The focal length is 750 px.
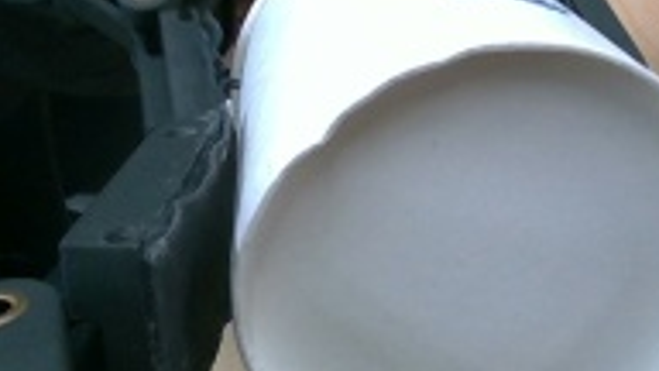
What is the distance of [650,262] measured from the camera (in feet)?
0.25

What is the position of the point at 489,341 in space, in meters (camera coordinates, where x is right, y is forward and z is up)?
(0.017, 0.080, -0.016)

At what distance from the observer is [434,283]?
0.08 meters

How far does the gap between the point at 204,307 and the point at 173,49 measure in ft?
0.25

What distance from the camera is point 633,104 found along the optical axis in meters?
0.07

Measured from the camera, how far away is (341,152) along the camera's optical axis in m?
0.07

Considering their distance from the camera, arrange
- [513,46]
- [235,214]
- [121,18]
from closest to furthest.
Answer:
1. [513,46]
2. [235,214]
3. [121,18]

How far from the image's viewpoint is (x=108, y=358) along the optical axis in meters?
0.07

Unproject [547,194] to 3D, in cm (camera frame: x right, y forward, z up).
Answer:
(2.2, 7.5, -0.1)

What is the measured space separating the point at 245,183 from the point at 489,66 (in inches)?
1.16

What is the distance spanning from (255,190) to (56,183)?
0.41 metres

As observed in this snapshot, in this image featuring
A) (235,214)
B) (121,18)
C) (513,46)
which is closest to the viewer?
(513,46)

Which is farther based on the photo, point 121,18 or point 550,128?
point 121,18

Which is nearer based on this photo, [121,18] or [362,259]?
[362,259]

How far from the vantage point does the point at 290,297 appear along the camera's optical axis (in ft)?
0.26

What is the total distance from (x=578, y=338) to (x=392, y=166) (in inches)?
1.09

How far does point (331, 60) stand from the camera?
0.262 ft

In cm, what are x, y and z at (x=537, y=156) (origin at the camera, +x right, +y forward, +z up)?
(2.1, 7.4, 0.3)

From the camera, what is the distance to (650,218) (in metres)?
0.08

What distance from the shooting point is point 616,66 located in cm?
6.9

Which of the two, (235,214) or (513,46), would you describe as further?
(235,214)
